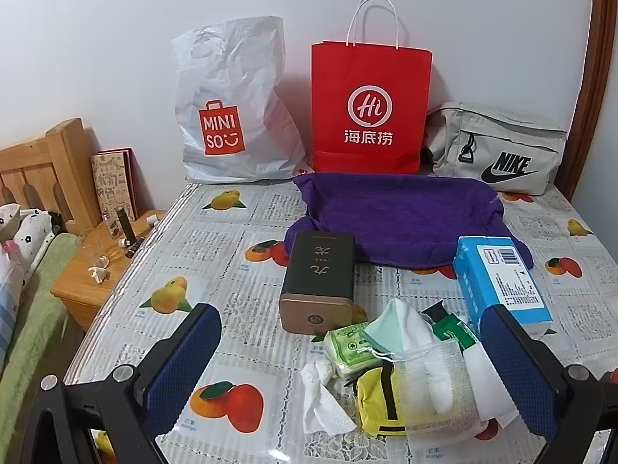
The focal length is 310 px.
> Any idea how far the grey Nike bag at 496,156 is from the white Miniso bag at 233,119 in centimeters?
about 53 cm
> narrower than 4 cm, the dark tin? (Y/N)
N
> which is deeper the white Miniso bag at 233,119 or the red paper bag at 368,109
the red paper bag
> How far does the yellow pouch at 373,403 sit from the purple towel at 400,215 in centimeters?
about 34 cm
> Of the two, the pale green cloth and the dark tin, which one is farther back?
the dark tin
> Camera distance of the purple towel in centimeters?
about 54 cm
